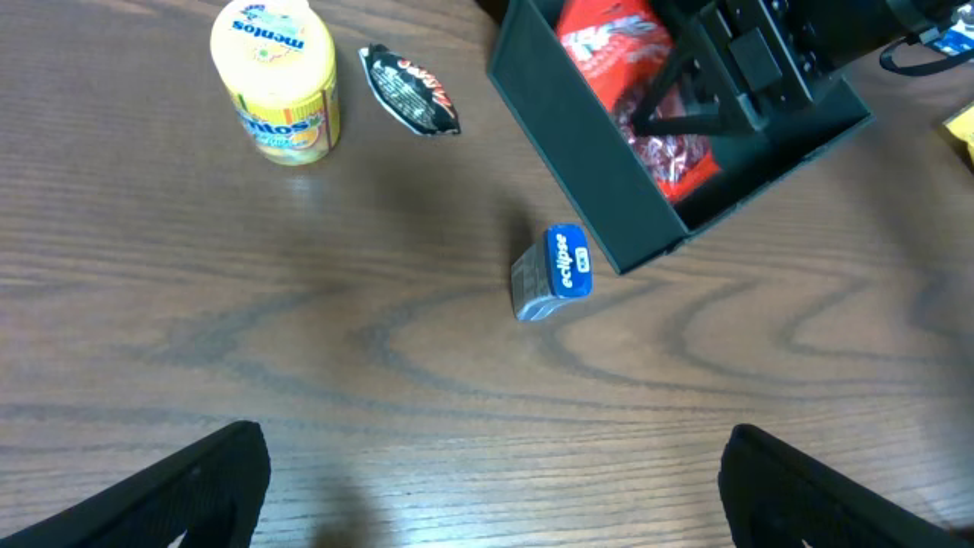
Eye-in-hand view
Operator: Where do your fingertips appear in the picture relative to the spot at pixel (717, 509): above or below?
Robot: Above
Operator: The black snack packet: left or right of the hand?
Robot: Left
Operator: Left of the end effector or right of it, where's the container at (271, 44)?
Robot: Left
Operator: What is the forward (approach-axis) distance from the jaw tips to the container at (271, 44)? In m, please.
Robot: 0.185m
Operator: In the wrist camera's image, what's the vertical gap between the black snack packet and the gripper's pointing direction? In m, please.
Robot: Up: 0.039m
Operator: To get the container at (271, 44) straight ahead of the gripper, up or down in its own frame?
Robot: Up
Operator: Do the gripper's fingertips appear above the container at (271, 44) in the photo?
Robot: No
